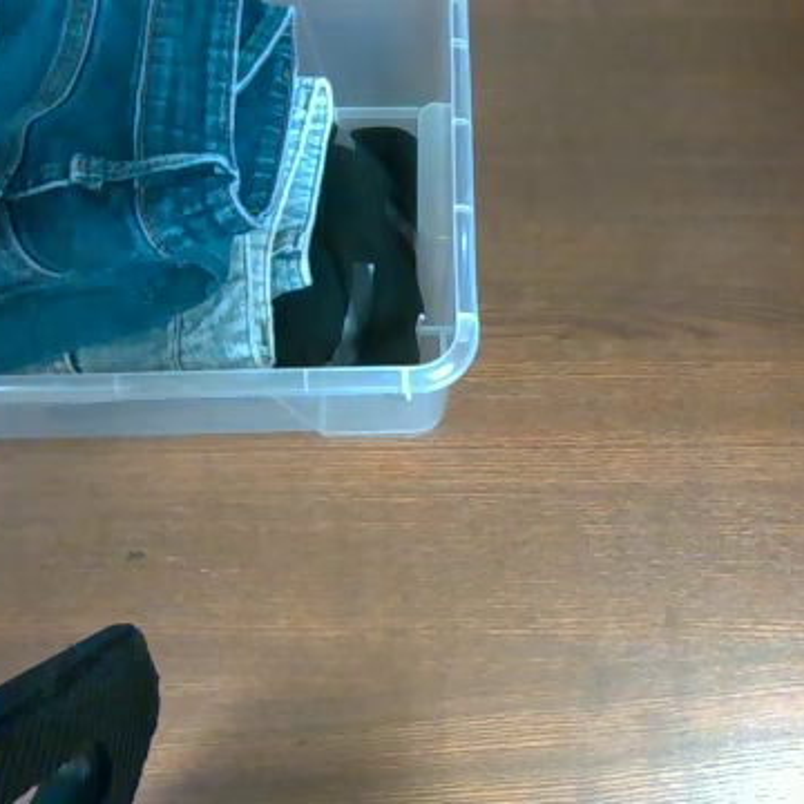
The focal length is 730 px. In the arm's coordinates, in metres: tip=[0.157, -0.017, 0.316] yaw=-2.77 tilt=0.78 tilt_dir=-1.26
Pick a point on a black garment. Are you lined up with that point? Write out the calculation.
Black garment: at (362, 289)
Spot straight below the gripper: (465, 664)
Gap right in the picture ≈ -0.060 m
Gap up in the picture ≈ 0.189 m
Picture right, in the arm's axes = (cos(yaw), sin(yaw)) = (cos(-2.77), sin(-2.77)) = (-0.932, -0.363)
Picture up, in the arm's axes = (-sin(yaw), cos(yaw)) = (0.363, -0.932)
Move = gap right · picture right + gap up · picture up = -0.060 · (-0.932, -0.363) + 0.189 · (0.363, -0.932) = (0.125, -0.154) m
New position = tip + move = (0.157, -0.017) + (0.125, -0.154) = (0.282, -0.171) m
Length of the move = √(0.125² + (-0.154)²) = 0.198 m
Lined up (within 0.02 m)? 0.198 ≥ 0.02, so no
